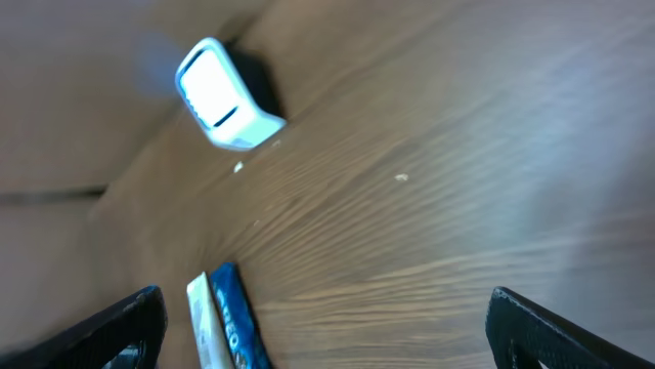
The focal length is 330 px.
point (408,147) distance from point (235,162) (meters): 0.284
farther from lens, point (154,112) or point (408,147): point (154,112)
point (279,340) to point (444,303) straight line (meters): 0.258
point (444,303) vs point (279,340) nearer: point (444,303)
further back: point (209,207) or point (153,24): point (209,207)
point (209,207) ↔ point (153,24) distance (meters): 0.285
